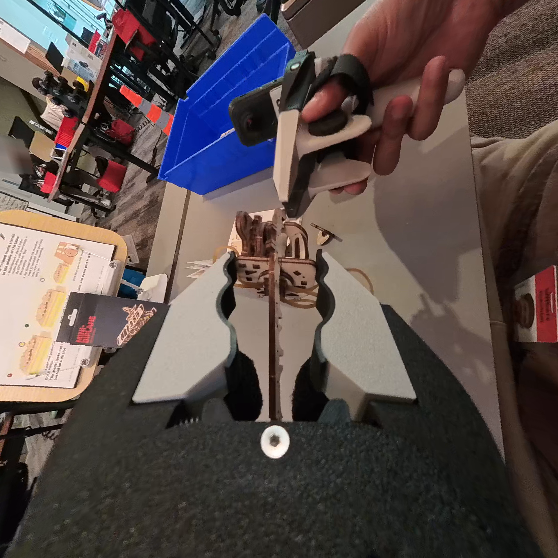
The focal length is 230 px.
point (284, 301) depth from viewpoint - 140 millimeters.
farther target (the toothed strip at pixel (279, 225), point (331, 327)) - The toothed strip at pixel (279, 225).
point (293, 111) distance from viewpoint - 154 millimeters.
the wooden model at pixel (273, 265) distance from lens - 122 millimeters.
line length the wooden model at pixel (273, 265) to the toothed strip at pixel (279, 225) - 29 millimeters.
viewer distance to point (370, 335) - 80 millimeters.
